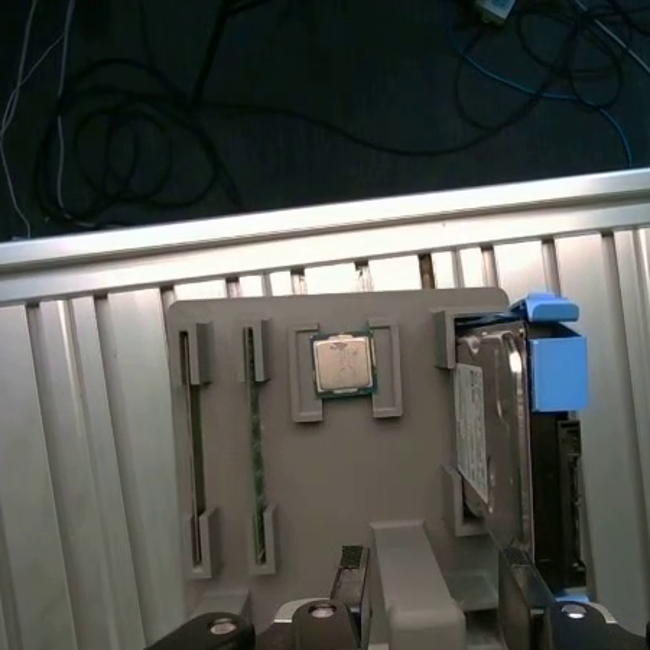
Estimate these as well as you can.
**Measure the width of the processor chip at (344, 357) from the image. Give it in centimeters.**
3.4 cm

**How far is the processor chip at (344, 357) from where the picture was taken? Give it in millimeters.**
335 mm

